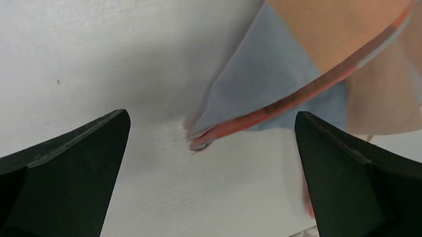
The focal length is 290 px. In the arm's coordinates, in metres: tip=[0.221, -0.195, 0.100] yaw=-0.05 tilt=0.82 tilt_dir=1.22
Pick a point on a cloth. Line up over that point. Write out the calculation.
Cloth: pixel (342, 36)
Where the gripper would land: (186, 96)
Error right in the picture ≈ 0.085 m
Error up in the picture ≈ 0.044 m
Picture right, in the arm's axes = (cos(yaw), sin(yaw)) = (cos(-0.05), sin(-0.05)) = (0.999, -0.050)
Picture up, in the arm's axes = (-sin(yaw), cos(yaw)) = (0.050, 0.999)
Move = error right × picture right + error up × picture up = 0.085 × (0.999, -0.050) + 0.044 × (0.050, 0.999) = (0.087, 0.040) m
New position = tip + move = (0.221, -0.195) + (0.087, 0.040) = (0.308, -0.155) m
Distance to move = √(0.087² + 0.040²) = 0.096 m
Lined up before the move (within 0.02 m)? 0.096 ≥ 0.02, so no
